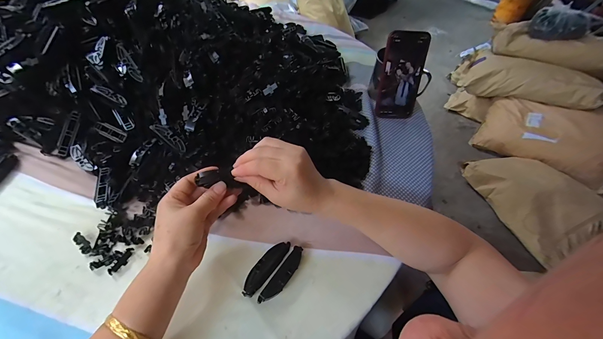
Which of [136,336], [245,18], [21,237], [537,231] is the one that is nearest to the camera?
[136,336]

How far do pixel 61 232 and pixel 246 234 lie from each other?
24.4cm

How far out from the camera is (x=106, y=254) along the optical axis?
1.149ft

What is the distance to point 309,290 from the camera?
13.36 inches

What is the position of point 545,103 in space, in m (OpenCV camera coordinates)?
(1.482, -0.399, 1.681)

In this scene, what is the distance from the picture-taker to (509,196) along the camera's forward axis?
1.383 m

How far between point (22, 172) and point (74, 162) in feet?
0.240

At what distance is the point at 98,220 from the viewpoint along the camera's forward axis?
0.379 meters

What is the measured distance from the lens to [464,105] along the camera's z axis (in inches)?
80.60

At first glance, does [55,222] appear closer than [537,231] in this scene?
Yes

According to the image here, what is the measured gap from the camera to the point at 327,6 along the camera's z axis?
7.107 ft

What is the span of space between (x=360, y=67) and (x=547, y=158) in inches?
72.55

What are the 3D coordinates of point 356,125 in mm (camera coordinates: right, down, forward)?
(107, -87, 543)

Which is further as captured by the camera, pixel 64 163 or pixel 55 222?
pixel 64 163

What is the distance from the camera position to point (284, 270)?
1.107 feet

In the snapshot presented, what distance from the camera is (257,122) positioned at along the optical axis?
439mm

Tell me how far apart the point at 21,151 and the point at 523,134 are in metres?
2.225

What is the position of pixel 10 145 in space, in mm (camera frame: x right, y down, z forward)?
(-487, -40, 463)

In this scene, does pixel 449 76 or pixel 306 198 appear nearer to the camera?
pixel 306 198

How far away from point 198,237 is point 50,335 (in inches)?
7.39

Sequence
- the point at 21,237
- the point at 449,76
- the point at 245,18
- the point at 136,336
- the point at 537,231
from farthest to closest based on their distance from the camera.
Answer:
the point at 449,76
the point at 537,231
the point at 245,18
the point at 21,237
the point at 136,336

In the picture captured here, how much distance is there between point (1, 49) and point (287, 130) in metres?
0.492

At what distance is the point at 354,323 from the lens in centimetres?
32.2
